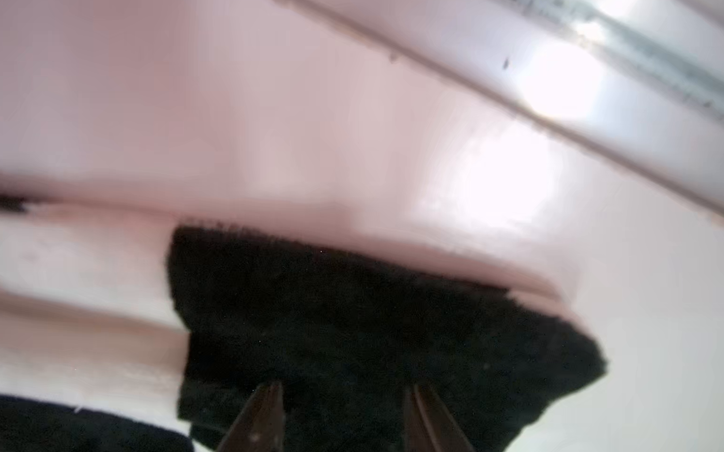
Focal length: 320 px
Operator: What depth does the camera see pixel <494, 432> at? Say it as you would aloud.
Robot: one hundred thirty-three millimetres
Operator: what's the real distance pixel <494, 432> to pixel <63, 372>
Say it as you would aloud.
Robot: one hundred sixty-eight millimetres
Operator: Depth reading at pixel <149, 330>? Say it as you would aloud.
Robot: one hundred twenty-one millimetres
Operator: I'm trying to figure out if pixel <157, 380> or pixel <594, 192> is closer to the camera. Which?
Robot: pixel <594, 192>
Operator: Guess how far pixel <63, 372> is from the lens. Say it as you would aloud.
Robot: one hundred fourteen millimetres
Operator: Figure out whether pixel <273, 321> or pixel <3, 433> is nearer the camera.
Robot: pixel <273, 321>
